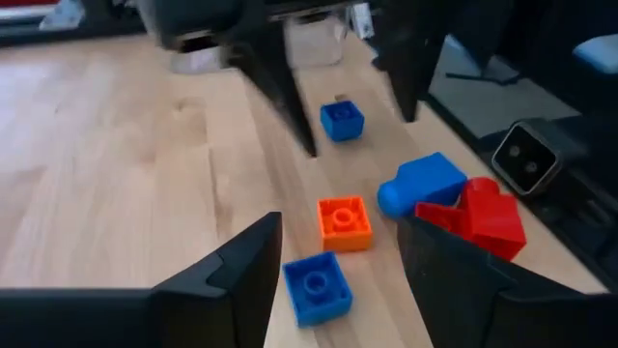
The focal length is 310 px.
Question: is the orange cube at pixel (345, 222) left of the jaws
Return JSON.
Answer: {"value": false}

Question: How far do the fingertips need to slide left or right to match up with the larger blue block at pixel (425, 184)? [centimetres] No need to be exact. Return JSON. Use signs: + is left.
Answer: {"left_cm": -7}

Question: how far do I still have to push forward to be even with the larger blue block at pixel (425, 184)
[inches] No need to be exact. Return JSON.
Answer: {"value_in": 4}

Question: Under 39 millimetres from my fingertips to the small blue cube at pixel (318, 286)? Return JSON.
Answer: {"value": false}

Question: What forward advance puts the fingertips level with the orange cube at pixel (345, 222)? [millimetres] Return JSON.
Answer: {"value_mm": 96}

